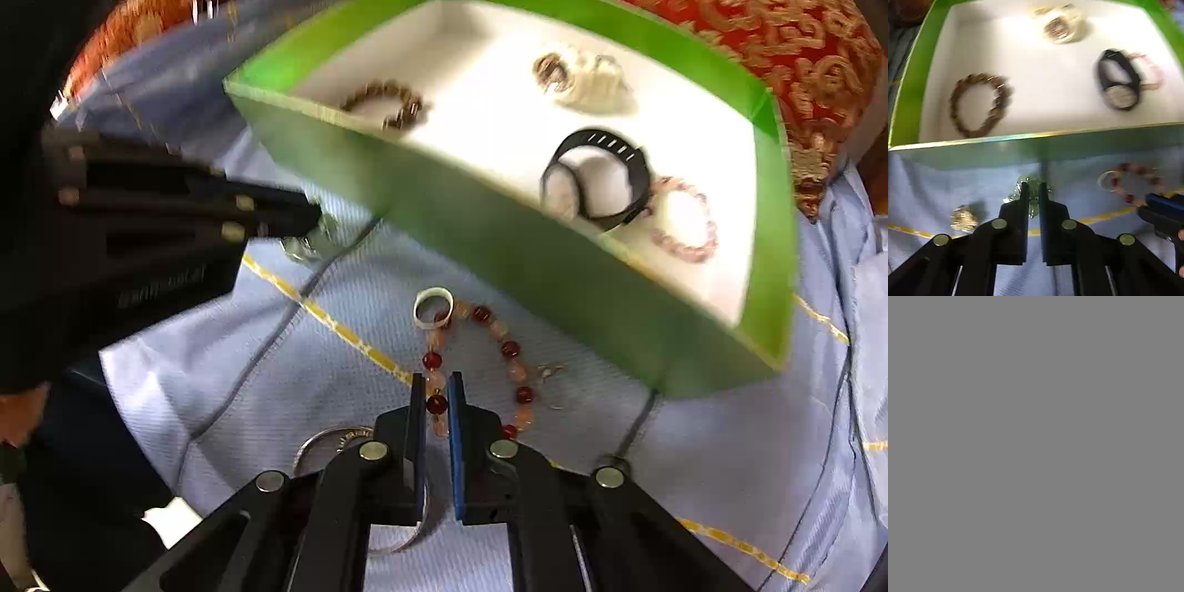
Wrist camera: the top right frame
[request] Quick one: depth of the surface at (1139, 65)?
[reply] 19.5cm
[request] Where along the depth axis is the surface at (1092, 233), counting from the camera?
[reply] 7.6cm
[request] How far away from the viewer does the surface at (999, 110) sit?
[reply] 16.5cm
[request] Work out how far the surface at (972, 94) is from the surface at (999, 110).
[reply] 3.6cm
